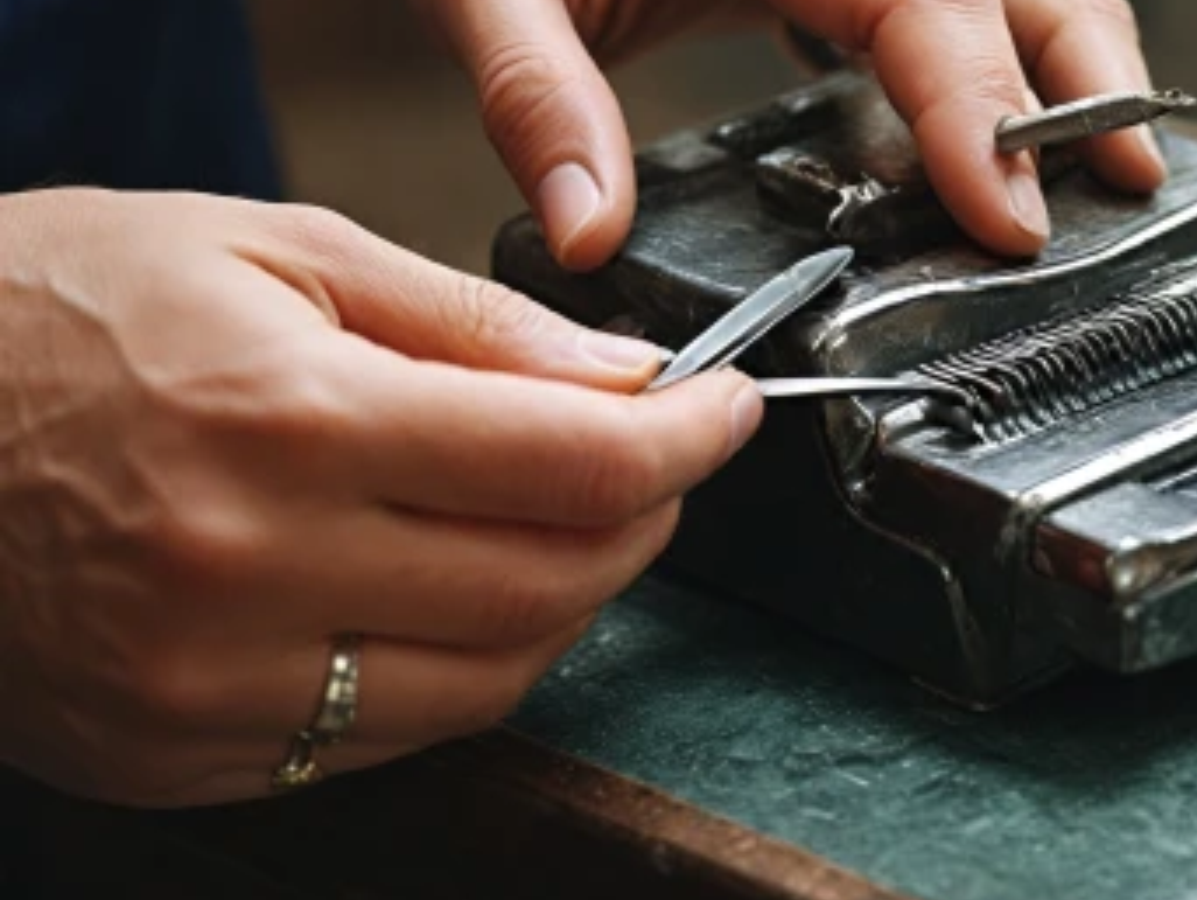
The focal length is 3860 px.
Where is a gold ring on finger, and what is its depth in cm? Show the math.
Position in the image: (337, 695)
Endpoints: (323, 747), (351, 635)
Size in pixels = √((351 - 323)² + (747 - 635)²) = 115 px
True size ≈ 1.9 cm
Distance = focal length · true size / size in pixels = 3860 · 1.9 / 115 = 63.8 cm
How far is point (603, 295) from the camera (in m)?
0.700
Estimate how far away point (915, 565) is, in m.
0.660
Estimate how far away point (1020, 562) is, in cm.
64.8
